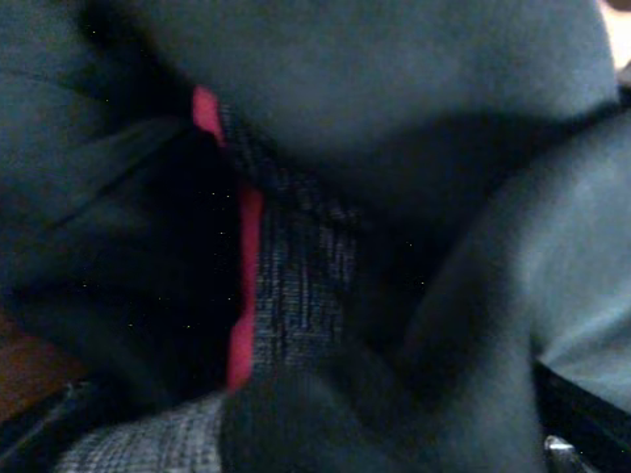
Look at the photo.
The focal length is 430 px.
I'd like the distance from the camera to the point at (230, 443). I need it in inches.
It's about 2.5 inches away.

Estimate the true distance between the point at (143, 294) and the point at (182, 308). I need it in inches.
Somewhere around 0.4 inches.

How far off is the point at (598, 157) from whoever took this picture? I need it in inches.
Roughly 3.3 inches from the viewpoint.

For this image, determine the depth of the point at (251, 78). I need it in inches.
Maybe 3.6 inches.

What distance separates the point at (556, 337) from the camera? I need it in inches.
Maybe 3.3 inches.

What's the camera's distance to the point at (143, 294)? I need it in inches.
Somewhere near 3.9 inches.

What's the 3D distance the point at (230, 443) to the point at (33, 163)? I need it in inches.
They're about 2.8 inches apart.

